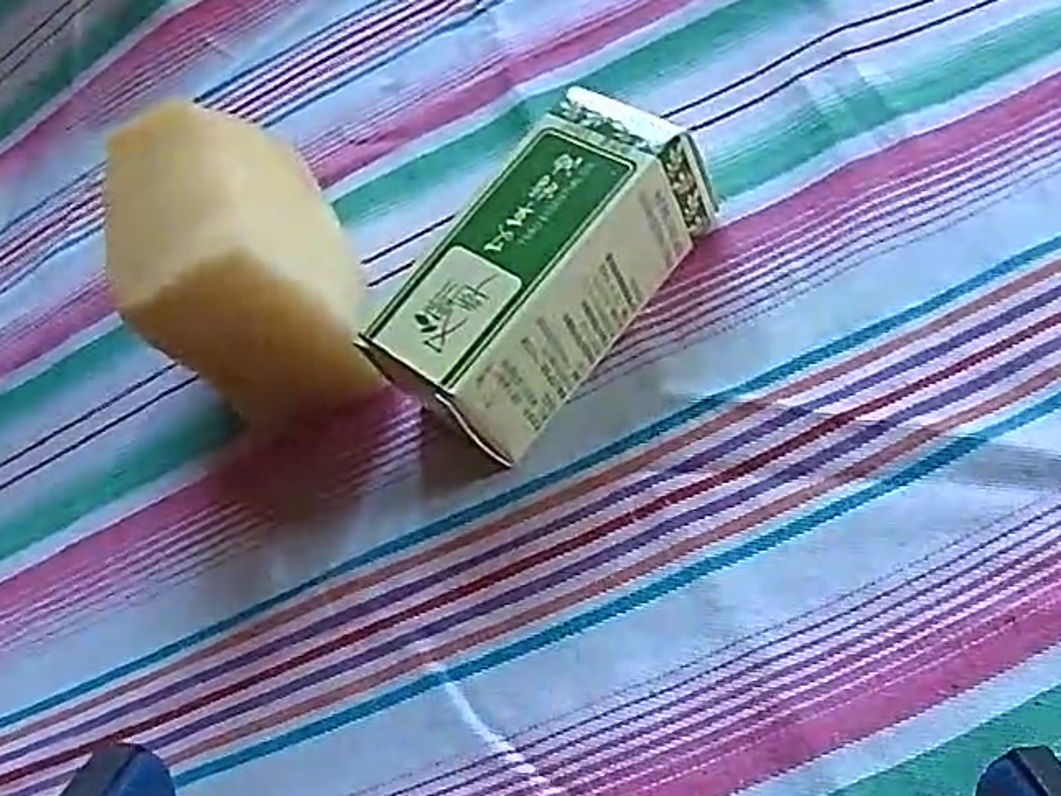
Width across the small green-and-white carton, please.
Around 3.9cm.
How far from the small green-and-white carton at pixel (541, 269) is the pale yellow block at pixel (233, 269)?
Around 5.9cm.
